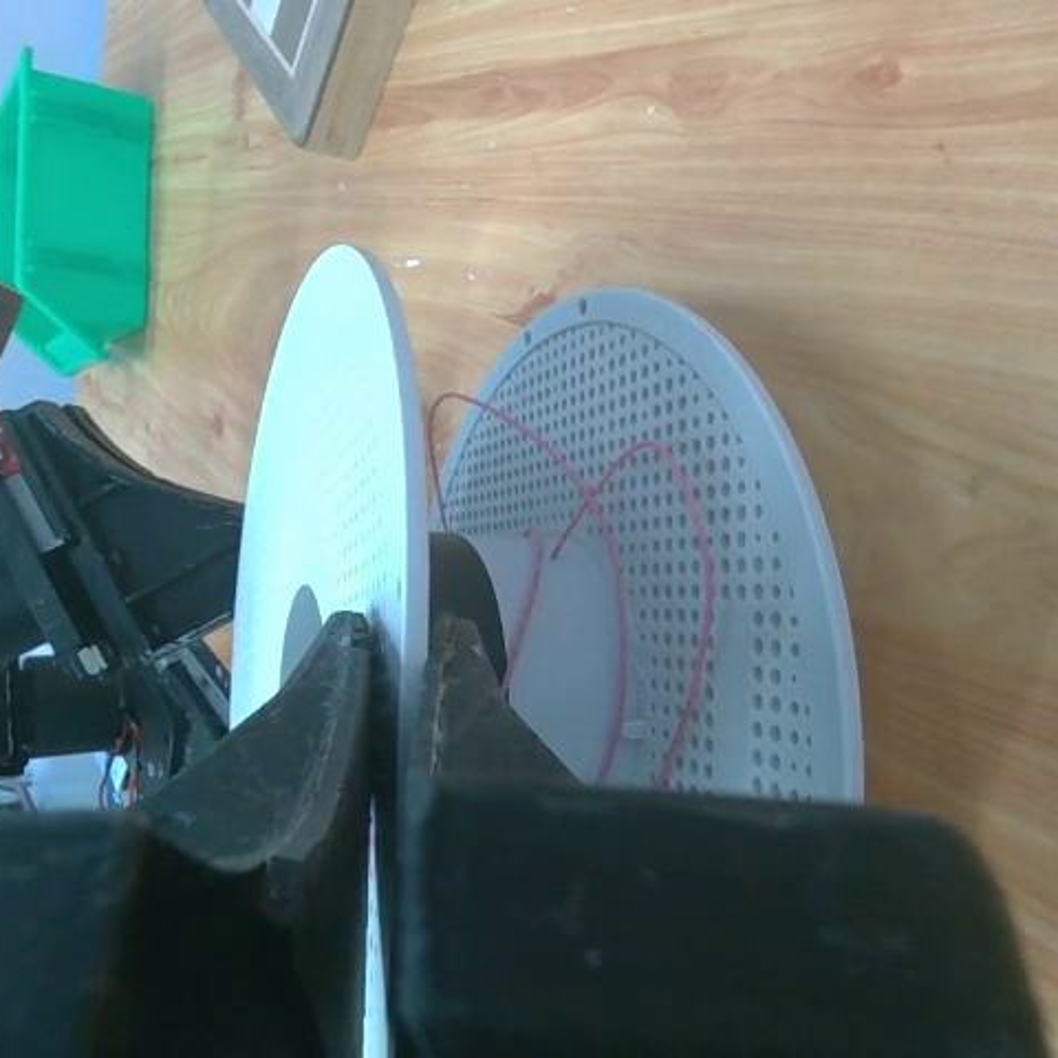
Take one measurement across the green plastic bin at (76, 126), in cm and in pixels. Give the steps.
Real size ≈ 18.5 cm
Edges: (67, 373), (75, 80)
Size in the image = √((75 - 67)² + (373 - 80)²) = 293 px
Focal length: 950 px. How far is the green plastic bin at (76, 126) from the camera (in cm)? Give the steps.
Depth = focal length × real size / size in the image = 950 × 18.5 / 293 = 60.0 cm
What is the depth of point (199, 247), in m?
0.52
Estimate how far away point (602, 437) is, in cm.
21.3
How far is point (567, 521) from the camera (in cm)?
22.4
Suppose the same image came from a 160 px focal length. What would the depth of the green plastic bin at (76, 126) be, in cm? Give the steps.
Depth = focal length × real size / size in the image = 160 × 18.5 / 293 = 10.1 cm
